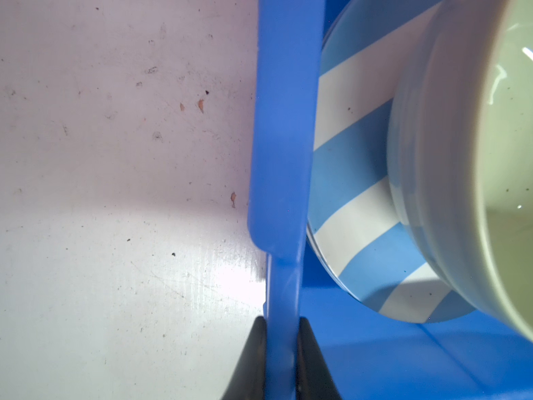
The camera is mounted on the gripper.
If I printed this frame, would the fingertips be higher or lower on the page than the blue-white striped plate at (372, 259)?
lower
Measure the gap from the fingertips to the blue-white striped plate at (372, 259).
7.2 cm
